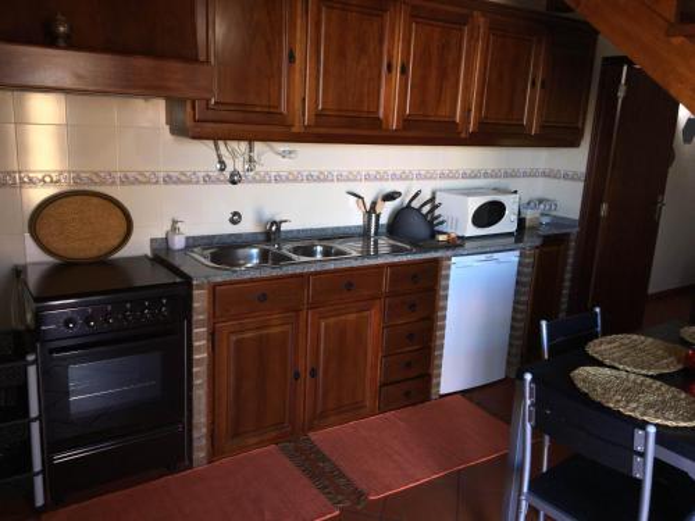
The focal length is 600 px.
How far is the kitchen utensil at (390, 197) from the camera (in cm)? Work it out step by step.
Edges: (381, 199), (401, 193)
Real size ≈ 11.9 cm
Size in the image = √((401 − 381)² + (199 − 193)²) = 21 px
Distance from the camera = focal length × real size ÷ size in the image = 600 × 11.9 ÷ 21 = 340.0 cm
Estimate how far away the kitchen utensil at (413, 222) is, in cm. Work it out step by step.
Edges: (387, 228), (433, 229)
Real size ≈ 26.1 cm
Size in the image = √((433 − 387)² + (229 − 228)²) = 46 px
Distance from the camera = focal length × real size ÷ size in the image = 600 × 26.1 ÷ 46 = 340.4 cm
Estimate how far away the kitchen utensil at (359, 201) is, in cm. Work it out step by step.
Edges: (349, 190), (367, 211)
Real size ≈ 15.3 cm
Size in the image = √((367 − 349)² + (211 − 190)²) = 28 px
Distance from the camera = focal length × real size ÷ size in the image = 600 × 15.3 ÷ 28 = 327.9 cm
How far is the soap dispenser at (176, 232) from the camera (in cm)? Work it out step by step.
Edges: (172, 218), (178, 250)
Real size ≈ 15.1 cm
Size in the image = √((178 − 172)² + (250 − 218)²) = 33 px
Distance from the camera = focal length × real size ÷ size in the image = 600 × 15.1 ÷ 33 = 274.5 cm
